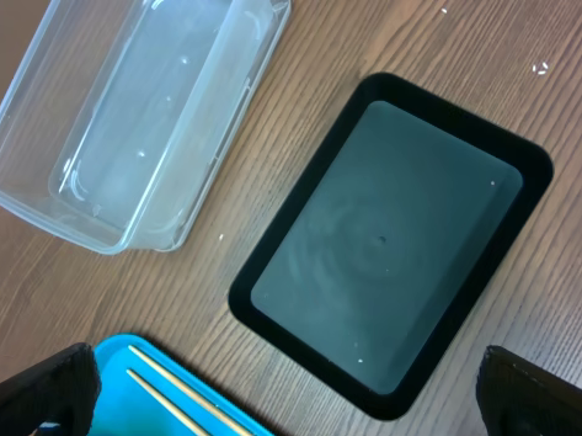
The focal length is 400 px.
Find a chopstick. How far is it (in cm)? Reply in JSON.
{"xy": [170, 376], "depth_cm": 40.6}
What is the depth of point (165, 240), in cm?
40.9
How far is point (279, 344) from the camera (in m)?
0.394
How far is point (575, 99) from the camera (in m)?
0.370
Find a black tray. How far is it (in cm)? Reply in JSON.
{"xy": [416, 211], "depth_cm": 38.4}
